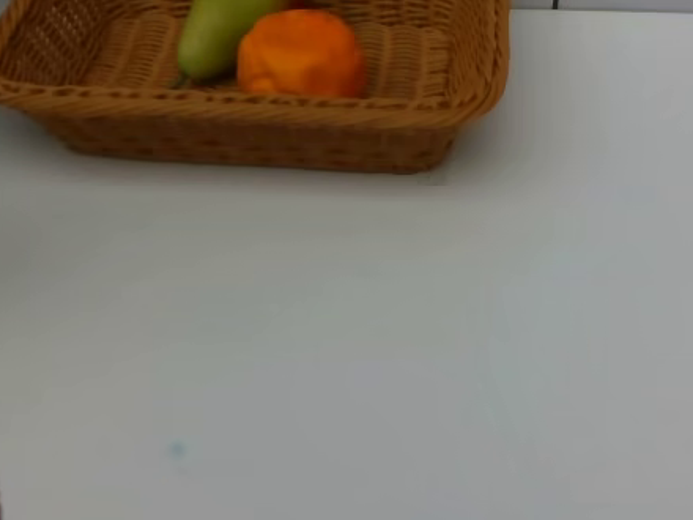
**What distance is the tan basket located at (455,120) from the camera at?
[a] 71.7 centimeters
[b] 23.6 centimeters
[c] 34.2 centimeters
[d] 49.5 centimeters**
d

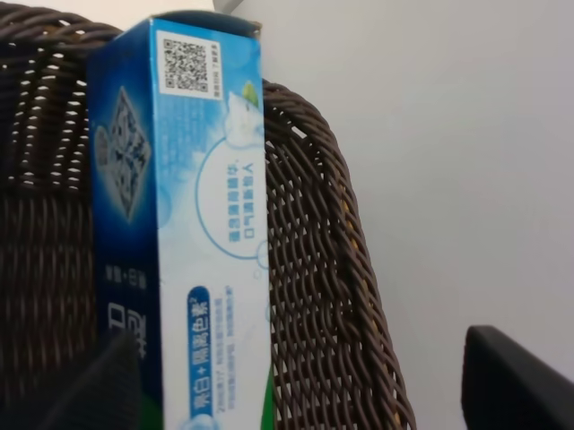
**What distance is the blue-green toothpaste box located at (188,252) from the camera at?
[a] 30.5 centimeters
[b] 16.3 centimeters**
b

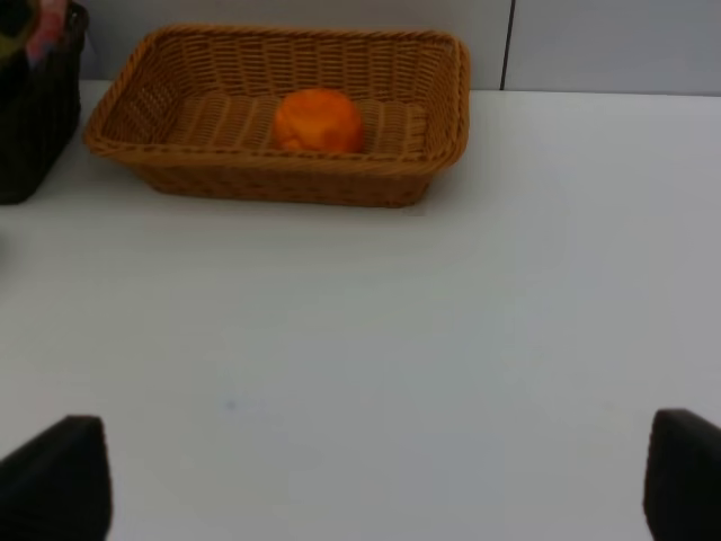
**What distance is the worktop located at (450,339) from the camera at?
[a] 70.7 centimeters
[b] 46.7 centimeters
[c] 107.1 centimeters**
b

